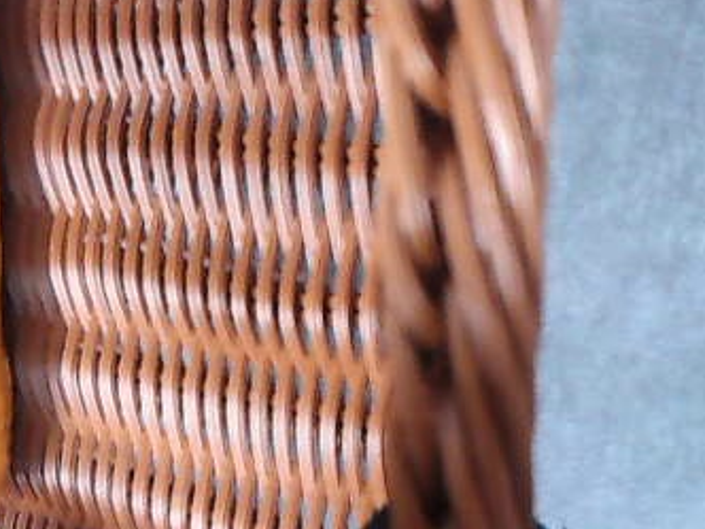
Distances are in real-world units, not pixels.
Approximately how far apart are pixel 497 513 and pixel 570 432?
0.172m

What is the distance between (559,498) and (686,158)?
0.097 m

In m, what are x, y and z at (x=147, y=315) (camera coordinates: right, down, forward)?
(-0.038, 0.010, 0.184)

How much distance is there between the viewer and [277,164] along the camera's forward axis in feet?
0.539

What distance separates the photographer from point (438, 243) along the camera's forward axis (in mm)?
86

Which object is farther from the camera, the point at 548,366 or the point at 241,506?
the point at 548,366

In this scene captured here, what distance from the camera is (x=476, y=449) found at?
0.278 feet

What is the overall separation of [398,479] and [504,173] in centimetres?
3.0

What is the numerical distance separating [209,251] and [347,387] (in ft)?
0.118

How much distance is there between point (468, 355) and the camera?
0.277ft

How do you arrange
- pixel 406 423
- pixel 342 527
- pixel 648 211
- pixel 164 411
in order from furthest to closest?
pixel 648 211
pixel 164 411
pixel 342 527
pixel 406 423

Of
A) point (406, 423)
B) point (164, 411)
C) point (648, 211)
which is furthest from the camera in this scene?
point (648, 211)

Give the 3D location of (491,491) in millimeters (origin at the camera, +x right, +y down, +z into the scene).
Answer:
(13, 21, 85)

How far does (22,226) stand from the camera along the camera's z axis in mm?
200

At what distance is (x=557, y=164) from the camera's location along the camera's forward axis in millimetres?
244

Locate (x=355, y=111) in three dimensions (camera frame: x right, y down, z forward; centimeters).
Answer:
(0.1, -2.4, 15.6)

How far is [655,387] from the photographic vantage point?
23.7cm

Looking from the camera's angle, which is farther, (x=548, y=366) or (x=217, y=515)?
(x=548, y=366)

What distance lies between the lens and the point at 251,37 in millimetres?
165

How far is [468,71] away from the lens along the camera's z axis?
3.26 inches

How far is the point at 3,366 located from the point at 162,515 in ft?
0.155

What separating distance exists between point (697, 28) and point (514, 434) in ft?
0.556

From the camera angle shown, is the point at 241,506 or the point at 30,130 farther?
the point at 30,130
